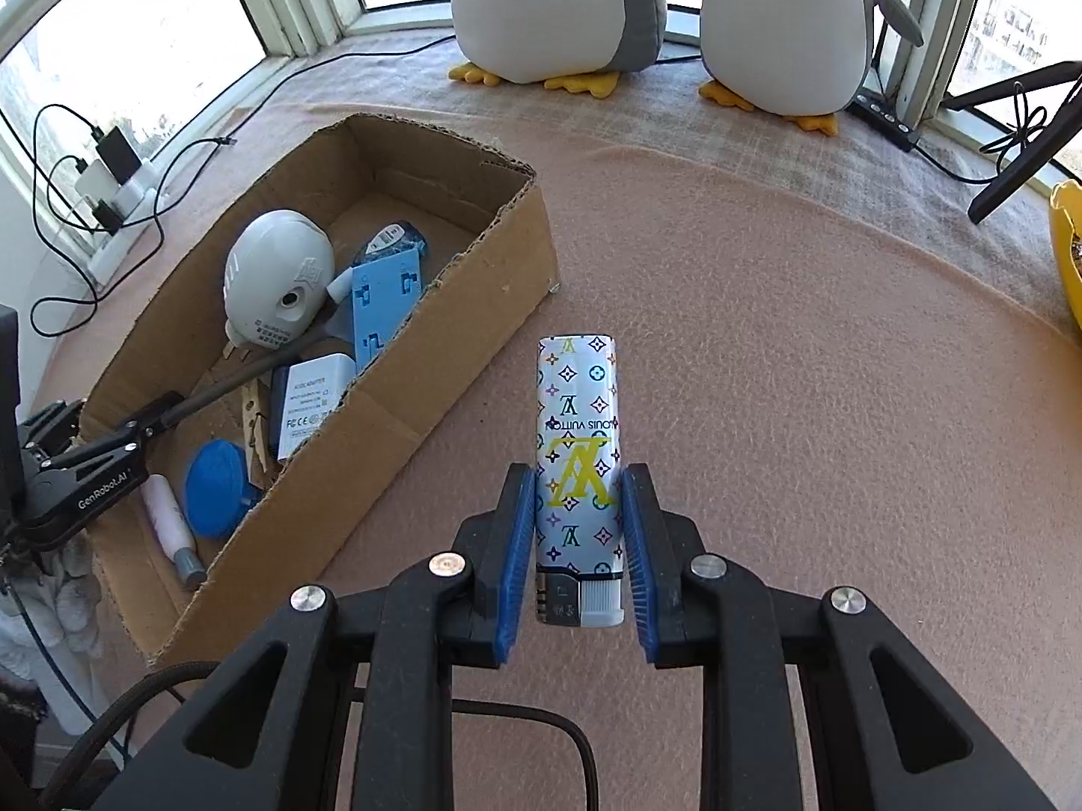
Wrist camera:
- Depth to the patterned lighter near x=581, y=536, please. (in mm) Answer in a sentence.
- The patterned lighter near x=581, y=536 lies at roughly 106 millimetres from the camera.
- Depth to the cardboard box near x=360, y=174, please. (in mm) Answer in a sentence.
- The cardboard box near x=360, y=174 lies at roughly 257 millimetres from the camera.
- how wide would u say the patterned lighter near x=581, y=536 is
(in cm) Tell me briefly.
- Width-wise, the patterned lighter near x=581, y=536 comes in at 2.0 centimetres.
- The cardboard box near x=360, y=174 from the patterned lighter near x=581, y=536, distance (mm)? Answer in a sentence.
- The distance separating the cardboard box near x=360, y=174 and the patterned lighter near x=581, y=536 is roughly 261 millimetres.
